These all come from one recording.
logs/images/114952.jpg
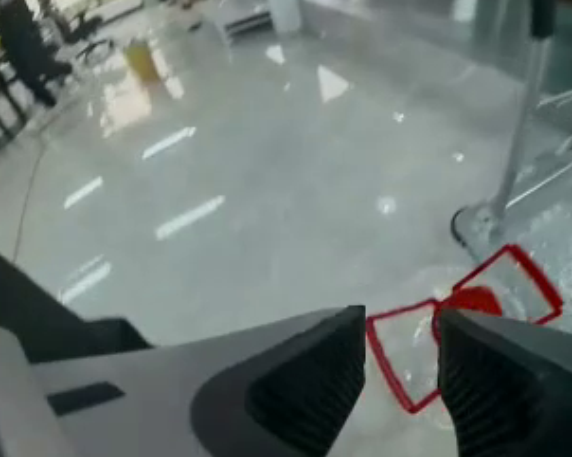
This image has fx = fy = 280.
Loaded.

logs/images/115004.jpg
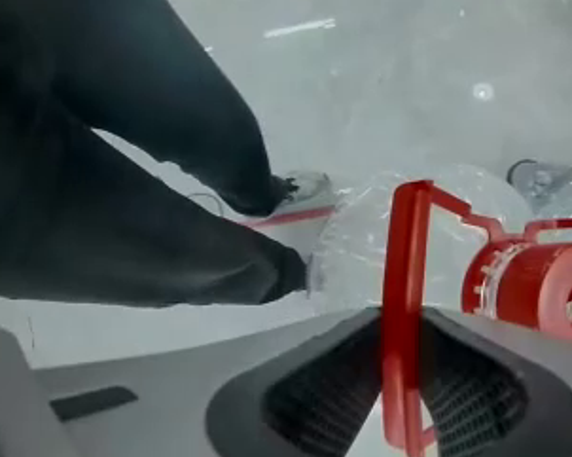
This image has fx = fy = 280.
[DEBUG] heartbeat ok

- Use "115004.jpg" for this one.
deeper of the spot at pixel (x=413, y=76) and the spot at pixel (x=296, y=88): the spot at pixel (x=296, y=88)
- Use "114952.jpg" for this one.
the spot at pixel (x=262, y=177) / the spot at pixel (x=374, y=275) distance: 60.4 centimetres
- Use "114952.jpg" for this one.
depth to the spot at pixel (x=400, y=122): 111.9 centimetres
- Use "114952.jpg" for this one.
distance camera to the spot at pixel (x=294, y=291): 88.2 centimetres
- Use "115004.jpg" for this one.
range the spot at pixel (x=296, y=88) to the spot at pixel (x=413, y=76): 43.5 centimetres
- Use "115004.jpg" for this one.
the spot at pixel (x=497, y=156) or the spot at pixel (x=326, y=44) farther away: the spot at pixel (x=326, y=44)
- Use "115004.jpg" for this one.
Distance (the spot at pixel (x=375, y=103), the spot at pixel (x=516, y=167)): 52.0 centimetres
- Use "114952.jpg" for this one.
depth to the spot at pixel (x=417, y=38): 106.2 centimetres
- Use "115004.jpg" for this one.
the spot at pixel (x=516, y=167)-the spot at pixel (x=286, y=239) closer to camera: the spot at pixel (x=516, y=167)
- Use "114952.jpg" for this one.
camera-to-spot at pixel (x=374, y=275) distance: 81.7 centimetres
